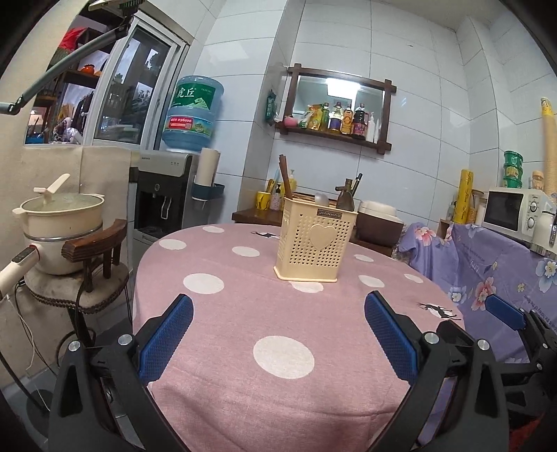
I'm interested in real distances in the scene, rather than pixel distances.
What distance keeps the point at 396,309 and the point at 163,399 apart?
1.313 ft

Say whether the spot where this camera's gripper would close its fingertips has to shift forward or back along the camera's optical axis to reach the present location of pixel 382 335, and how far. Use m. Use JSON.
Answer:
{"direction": "back", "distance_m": 0.044}

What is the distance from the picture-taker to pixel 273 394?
15.7 centimetres

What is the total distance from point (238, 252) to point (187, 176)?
535 mm

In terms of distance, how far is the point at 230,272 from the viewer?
39.7 centimetres

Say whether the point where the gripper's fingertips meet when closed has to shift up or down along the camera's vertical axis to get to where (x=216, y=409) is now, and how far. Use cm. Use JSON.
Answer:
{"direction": "down", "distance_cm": 11.6}

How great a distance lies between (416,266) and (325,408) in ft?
2.891

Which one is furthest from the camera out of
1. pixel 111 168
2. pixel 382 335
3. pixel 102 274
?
pixel 111 168

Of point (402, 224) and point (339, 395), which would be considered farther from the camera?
point (402, 224)

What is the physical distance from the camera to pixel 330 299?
36.3cm

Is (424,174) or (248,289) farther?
(424,174)

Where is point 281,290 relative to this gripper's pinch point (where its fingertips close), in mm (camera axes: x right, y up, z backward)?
(4, -66, -236)

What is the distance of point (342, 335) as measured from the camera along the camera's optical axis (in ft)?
0.864

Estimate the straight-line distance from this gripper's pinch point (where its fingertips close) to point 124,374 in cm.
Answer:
10.1

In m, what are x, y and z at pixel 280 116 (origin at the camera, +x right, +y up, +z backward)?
(0.012, 0.803, -1.311)

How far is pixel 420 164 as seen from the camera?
1.170 meters

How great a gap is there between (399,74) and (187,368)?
1.841 meters

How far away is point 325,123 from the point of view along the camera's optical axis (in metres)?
1.205

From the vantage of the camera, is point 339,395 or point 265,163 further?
point 265,163

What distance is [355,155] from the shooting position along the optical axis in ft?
4.161

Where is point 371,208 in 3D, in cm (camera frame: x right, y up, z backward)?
(40.6, 11.1, -87.6)

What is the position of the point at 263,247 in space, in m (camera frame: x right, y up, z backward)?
(-0.042, -0.038, -0.587)

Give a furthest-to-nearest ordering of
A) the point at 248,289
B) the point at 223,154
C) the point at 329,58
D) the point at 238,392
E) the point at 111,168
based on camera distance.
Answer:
1. the point at 329,58
2. the point at 223,154
3. the point at 111,168
4. the point at 248,289
5. the point at 238,392

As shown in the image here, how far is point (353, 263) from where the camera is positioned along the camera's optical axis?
58.1cm

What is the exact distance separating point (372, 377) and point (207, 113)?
1.102 metres

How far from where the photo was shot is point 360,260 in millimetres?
628

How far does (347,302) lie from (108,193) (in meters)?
1.031
